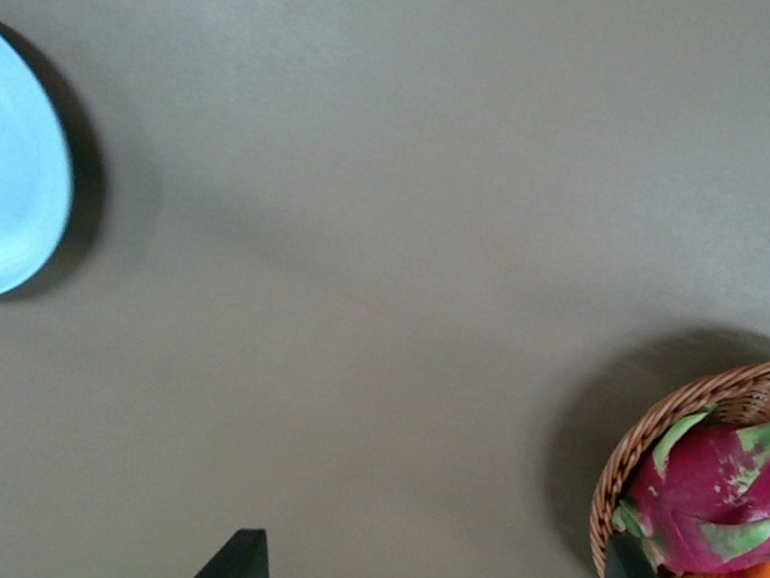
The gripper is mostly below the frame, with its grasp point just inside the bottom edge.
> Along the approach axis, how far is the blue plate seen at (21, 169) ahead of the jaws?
0.241 m.
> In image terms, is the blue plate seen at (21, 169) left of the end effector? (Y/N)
Y.
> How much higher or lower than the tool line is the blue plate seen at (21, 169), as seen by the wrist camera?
Up: 0.166 m.
